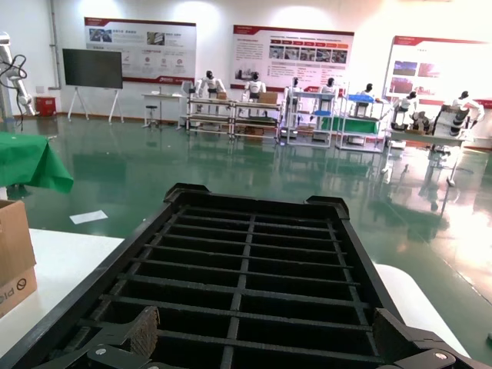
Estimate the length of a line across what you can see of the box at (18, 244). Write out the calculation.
Actual size ≈ 16.6 cm
Edges: (18, 201), (18, 304)
Size in the image = 304 - 201 = 103 px
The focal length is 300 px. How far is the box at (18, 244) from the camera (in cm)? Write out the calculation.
Distance = focal length * actual size / size in the image = 300 * 16.6 / 103 = 48.3 cm
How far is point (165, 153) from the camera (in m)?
4.612
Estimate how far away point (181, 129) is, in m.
6.199
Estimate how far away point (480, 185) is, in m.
4.223
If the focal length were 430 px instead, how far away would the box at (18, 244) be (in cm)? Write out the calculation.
Distance = focal length * actual size / size in the image = 430 * 16.6 / 103 = 69.3 cm
